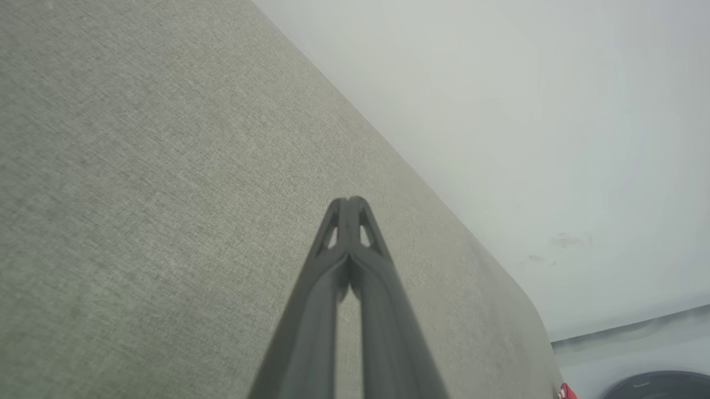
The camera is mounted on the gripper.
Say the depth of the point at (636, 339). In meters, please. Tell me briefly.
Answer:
The distance between the lens and the point at (636, 339) is 0.960 meters.
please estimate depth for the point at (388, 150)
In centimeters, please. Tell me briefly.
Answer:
Relative to the camera, the point at (388, 150) sits at a depth of 45.5 centimeters.
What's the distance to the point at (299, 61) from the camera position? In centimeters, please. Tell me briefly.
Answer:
The distance from the camera to the point at (299, 61) is 38.7 centimeters.
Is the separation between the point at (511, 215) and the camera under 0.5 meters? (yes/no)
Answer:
no
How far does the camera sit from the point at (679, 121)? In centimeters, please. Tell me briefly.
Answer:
The camera sees the point at (679, 121) at a depth of 57.7 centimeters.
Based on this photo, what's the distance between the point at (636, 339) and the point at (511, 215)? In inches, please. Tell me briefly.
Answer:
A string stretched from the point at (636, 339) to the point at (511, 215) would measure 26.6 inches.
